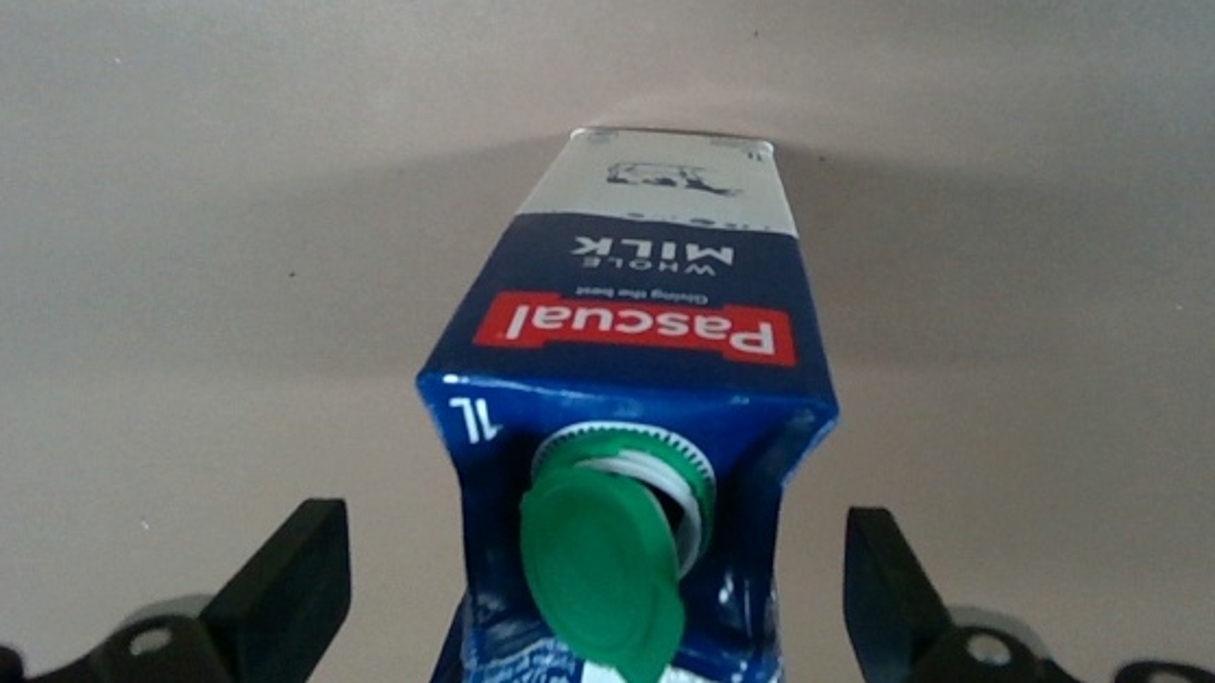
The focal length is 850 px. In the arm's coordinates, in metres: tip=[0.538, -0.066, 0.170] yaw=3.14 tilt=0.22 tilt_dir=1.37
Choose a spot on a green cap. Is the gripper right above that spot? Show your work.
Green cap: at (593, 529)
Going straight down, the gripper lands at: (598, 552)
Error right in the picture ≈ 0.003 m
Error up in the picture ≈ 0.030 m
Picture right, in the arm's axes = (cos(yaw), sin(yaw)) = (cos(3.14), sin(3.14)) = (-1.000, 0.002)
Picture up, in the arm's axes = (-sin(yaw), cos(yaw)) = (-0.002, -1.000)
Move = error right × picture right + error up × picture up = 0.003 × (-1.000, 0.002) + 0.030 × (-0.002, -1.000) = (-0.003, -0.030) m
New position = tip + move = (0.538, -0.066) + (-0.003, -0.030) = (0.535, -0.096) m
Length of the move = √((-0.003)² + (-0.030)²) = 0.030 m
Lined up (within 0.02 m)? 0.030 ≥ 0.02, so no
